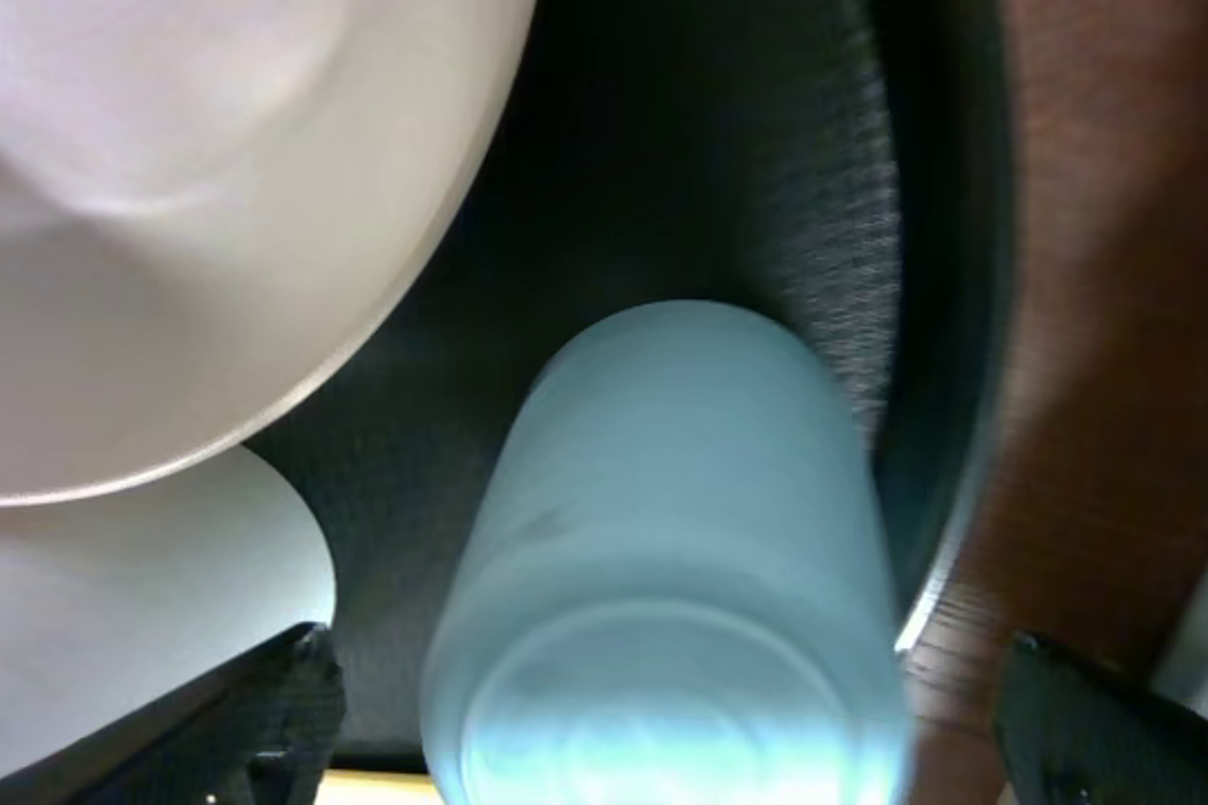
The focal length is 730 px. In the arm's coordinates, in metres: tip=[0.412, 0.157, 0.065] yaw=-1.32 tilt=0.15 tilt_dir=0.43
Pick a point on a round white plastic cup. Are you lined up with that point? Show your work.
Round white plastic cup: pixel (661, 663)
Where the gripper would land: (665, 666)
Error right in the image ≈ 0.000 m
Error up in the image ≈ 0.013 m
Image right, in the arm's axes = (cos(yaw), sin(yaw)) = (cos(-1.32), sin(-1.32)) = (0.248, -0.969)
Image up, in the arm's axes = (-sin(yaw), cos(yaw)) = (0.969, 0.248)
Move = error right × image right + error up × image up = 0.000 × (0.248, -0.969) + 0.013 × (0.969, 0.248) = (0.013, 0.003) m
Target = tip + move = (0.412, 0.157) + (0.013, 0.003) = (0.425, 0.160) m
Length of the move = √(0.013² + 0.003²) = 0.013 m
Lined up (within 0.02 m)? 0.013 < 0.02, so yes
